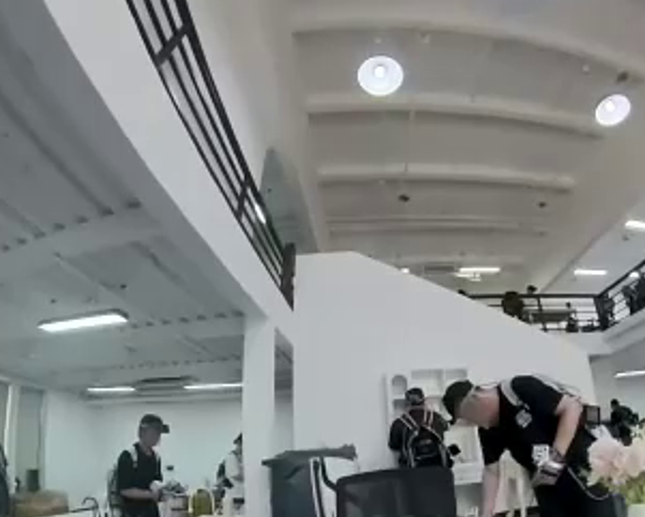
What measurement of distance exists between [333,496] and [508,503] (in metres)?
2.236

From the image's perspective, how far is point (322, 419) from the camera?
3.680 m

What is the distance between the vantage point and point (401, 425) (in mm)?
2829

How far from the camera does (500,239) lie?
28.550 ft

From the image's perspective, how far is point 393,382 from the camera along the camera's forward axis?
366.8 cm

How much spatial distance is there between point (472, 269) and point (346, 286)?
6361mm

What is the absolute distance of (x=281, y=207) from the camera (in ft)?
24.065

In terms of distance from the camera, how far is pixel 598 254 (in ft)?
23.751

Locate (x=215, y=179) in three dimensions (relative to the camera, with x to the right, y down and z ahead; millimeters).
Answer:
(-905, -681, 2913)

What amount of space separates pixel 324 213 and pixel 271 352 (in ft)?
17.970

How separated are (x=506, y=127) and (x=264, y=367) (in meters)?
6.331

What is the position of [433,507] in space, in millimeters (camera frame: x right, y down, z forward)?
(373, 914, 913)

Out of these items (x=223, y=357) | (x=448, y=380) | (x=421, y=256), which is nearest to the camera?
(x=448, y=380)

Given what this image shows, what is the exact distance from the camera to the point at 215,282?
9.270ft

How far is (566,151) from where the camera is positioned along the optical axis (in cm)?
608.9

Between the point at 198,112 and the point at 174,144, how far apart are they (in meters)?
0.790

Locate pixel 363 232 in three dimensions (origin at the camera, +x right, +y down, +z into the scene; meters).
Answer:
(1.077, -0.715, 9.042)

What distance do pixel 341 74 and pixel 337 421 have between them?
18.169 ft

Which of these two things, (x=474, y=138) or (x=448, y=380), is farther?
(x=474, y=138)

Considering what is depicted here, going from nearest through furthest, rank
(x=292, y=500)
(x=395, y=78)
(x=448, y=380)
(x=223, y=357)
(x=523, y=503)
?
(x=292, y=500), (x=523, y=503), (x=448, y=380), (x=395, y=78), (x=223, y=357)

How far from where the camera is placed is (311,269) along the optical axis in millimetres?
4901

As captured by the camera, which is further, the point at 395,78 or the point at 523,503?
the point at 395,78
